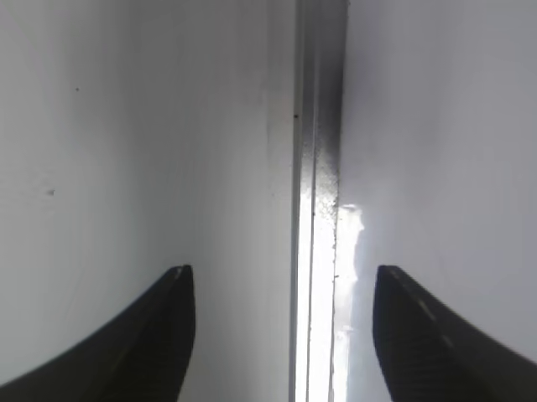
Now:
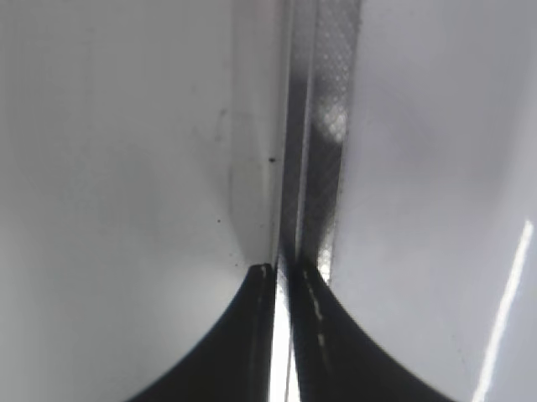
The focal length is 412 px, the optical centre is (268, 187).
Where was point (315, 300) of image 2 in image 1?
on the gripper
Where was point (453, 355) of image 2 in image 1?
[428, 261]
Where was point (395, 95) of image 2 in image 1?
[366, 71]
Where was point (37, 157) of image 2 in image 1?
[144, 121]
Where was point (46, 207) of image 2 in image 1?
[148, 154]
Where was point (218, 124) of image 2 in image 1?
[254, 95]
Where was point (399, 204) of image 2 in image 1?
[376, 145]
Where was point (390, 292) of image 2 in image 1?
[376, 210]
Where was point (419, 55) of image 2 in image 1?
[378, 44]
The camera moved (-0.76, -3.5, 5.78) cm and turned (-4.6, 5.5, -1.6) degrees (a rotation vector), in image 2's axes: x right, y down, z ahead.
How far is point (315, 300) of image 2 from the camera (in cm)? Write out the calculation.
Same point in image 1: it moves with the camera, so can't triangulate
Estimated depth ≈ 9.5 cm
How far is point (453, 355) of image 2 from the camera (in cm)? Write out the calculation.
Same point in image 1: (428, 261)
Lens distortion: small
Corrected for the turn = (428, 261) rotated by (4.6, -5.5, 1.6) degrees = (381, 229)
Disparity in y = 229 - 355 = -126 px
Pixels from centre = 229 - 187 = 42 px
Depth = (focal length · move down - pixels from centre · move ahead) / disparity = (412 · (-3.5) - 42 · 5.78) / (-126) = (-1442 - 242.76) / (-126) = -1684.76 / (-126) = 13.4 cm
